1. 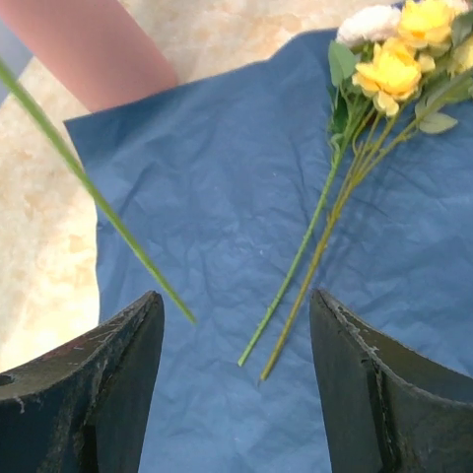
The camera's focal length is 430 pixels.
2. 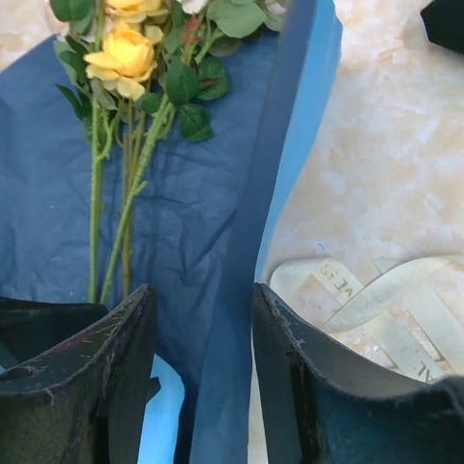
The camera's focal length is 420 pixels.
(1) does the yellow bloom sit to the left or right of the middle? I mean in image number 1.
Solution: Right
